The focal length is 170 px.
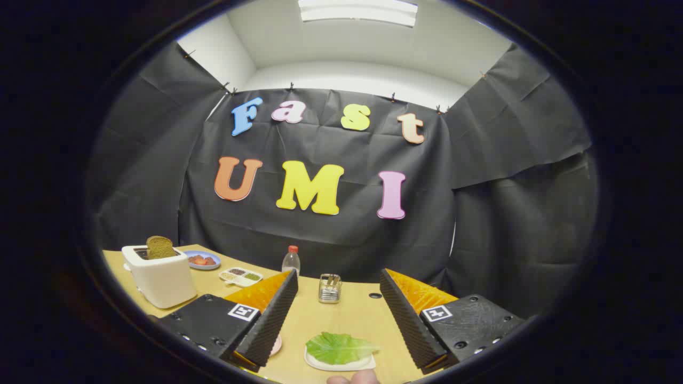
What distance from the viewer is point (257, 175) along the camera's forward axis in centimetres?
93.9

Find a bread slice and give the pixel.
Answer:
[160,247]

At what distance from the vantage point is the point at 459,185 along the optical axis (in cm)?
91.4

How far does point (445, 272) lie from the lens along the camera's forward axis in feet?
2.746

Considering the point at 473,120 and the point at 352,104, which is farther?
the point at 352,104

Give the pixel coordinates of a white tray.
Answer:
[341, 365]

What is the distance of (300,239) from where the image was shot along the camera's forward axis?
883 millimetres

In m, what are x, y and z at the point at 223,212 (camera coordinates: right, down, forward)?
(-0.748, 0.120, 0.847)

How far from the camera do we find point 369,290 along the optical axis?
58.7 cm

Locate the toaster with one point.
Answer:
(160,280)

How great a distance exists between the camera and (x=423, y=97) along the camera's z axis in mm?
1147

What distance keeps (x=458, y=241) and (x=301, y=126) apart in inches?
50.59

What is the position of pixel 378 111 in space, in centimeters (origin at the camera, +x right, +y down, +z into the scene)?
(22.7, -69.2, 108.8)

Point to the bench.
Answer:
(341, 320)

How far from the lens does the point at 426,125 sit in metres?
1.083

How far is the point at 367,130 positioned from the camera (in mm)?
1058

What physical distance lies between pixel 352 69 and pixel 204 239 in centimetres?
197.8

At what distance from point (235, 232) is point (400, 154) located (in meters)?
1.164

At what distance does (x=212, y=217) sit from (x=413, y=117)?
1.590m

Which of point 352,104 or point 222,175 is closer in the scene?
point 222,175

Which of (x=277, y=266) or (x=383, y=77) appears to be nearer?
(x=277, y=266)
